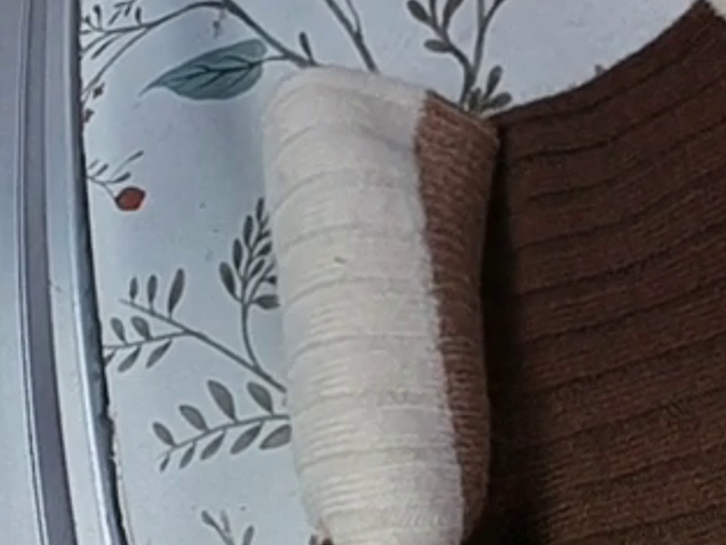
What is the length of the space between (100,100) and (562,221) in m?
0.123

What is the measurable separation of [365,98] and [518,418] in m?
0.046

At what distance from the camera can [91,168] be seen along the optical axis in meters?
0.173

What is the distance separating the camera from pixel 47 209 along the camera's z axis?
17.5cm

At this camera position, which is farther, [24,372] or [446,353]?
[24,372]

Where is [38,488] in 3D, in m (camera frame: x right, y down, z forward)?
(-0.064, 0.044, 0.146)

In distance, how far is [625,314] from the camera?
9.6 cm

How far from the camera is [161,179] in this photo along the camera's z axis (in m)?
0.159

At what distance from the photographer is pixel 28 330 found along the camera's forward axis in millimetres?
164

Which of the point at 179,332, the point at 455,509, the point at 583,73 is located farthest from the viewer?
the point at 179,332

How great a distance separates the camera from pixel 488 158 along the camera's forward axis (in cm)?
10.9

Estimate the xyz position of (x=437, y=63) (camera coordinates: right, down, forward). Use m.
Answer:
(0.013, -0.037, 0.136)

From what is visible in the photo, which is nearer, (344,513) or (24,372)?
(344,513)

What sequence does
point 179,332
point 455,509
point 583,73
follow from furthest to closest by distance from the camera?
point 179,332 → point 583,73 → point 455,509

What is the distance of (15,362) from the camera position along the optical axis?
0.161 metres

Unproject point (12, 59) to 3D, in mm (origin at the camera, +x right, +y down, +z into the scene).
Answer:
(-104, -60, 211)

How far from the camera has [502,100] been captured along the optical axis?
12.7 centimetres

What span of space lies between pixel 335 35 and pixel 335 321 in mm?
79

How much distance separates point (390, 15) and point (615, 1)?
0.146 feet

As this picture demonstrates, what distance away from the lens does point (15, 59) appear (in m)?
0.210

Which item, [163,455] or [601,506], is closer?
[601,506]

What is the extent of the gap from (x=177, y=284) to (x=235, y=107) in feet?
0.126

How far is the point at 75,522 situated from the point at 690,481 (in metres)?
0.108
